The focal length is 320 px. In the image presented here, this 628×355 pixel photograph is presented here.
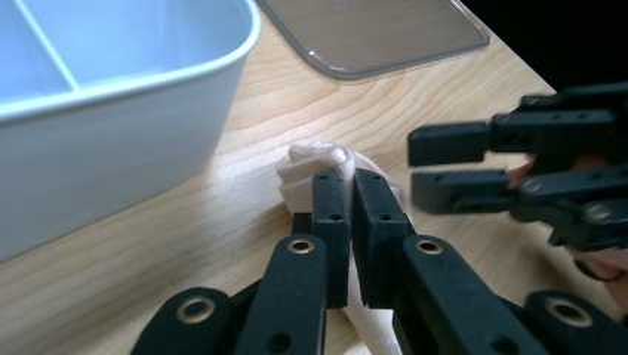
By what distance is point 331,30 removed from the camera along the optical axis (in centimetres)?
27.3

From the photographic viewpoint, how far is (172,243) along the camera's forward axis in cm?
13.9

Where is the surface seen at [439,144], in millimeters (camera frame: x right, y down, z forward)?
(65, -18, 166)

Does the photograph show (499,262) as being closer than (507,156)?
Yes

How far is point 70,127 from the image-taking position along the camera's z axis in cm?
7.7

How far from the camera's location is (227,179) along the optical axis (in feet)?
0.54

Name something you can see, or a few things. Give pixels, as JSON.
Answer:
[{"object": "cloth", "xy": [319, 157]}]

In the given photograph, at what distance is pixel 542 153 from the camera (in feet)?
0.54

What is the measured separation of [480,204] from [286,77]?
0.15 m

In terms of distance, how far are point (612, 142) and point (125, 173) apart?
210 mm

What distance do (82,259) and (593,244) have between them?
195 millimetres

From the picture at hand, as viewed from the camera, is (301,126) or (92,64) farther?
(301,126)

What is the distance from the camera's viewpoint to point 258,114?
0.20m

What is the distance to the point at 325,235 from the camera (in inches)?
2.60

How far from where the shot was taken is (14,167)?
0.251 feet

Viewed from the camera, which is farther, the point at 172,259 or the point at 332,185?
the point at 172,259

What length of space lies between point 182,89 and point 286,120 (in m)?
0.12

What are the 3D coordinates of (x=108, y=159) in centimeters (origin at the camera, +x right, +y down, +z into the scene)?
(-6.3, -0.6, 9.7)
